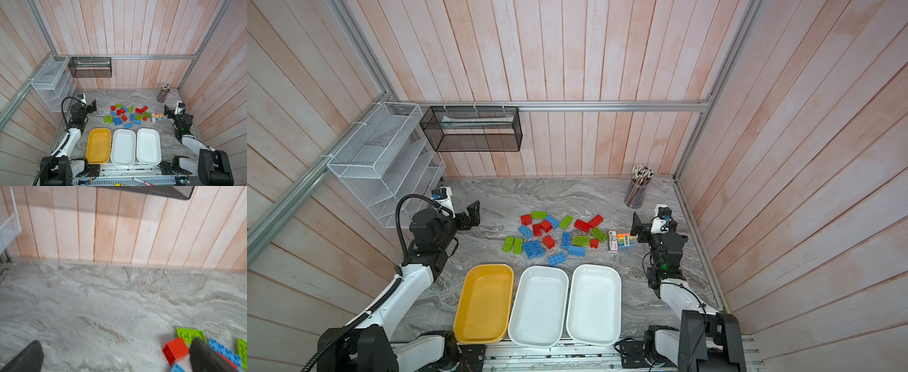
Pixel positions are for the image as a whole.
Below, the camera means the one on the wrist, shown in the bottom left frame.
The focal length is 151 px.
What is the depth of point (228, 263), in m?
0.60
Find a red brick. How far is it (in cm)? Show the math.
Location: (175, 349)
Endpoints: (165, 357), (185, 344)
Apparent size = √((185 − 165)² + (357 − 344)²) = 24 px
Physical size ≈ 5.0 cm
Distance = focal length × physical size ÷ apparent size = 151 × 5.0 ÷ 24 = 31.5 cm
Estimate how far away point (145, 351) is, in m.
0.32
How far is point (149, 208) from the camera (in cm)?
45.6
